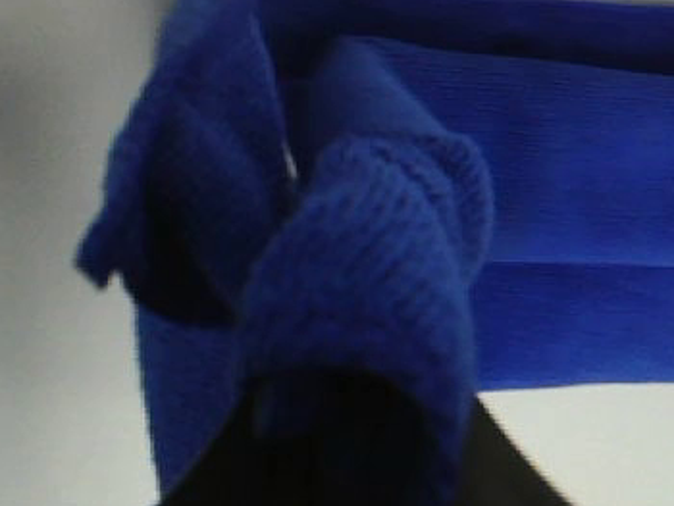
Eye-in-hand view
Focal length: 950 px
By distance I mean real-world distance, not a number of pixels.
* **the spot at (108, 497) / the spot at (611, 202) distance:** 151 mm.
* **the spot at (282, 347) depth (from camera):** 93 mm.
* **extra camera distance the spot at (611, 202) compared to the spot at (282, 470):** 138 mm.
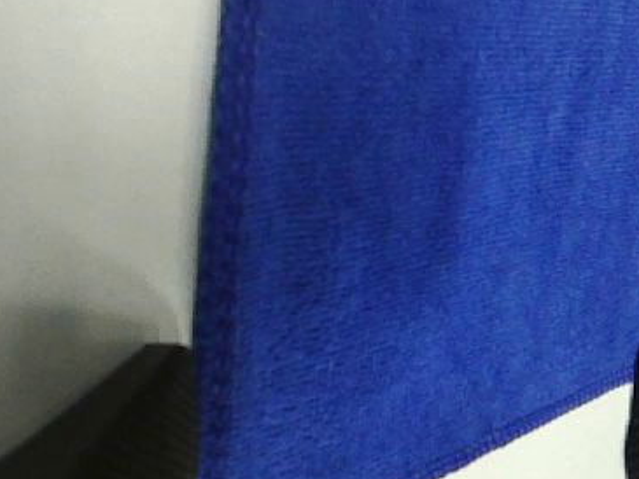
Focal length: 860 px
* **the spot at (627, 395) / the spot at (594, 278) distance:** 48 mm.
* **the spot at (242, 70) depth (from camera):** 111 mm.
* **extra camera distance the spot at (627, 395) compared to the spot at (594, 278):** 32 mm.
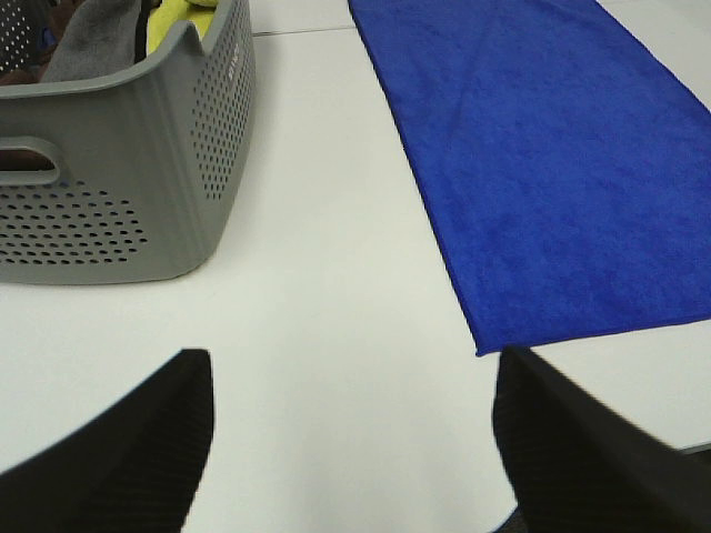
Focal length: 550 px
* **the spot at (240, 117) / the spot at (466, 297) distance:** 260 mm.
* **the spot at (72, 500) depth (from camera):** 65 mm.
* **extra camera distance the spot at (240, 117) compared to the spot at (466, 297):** 75 mm.
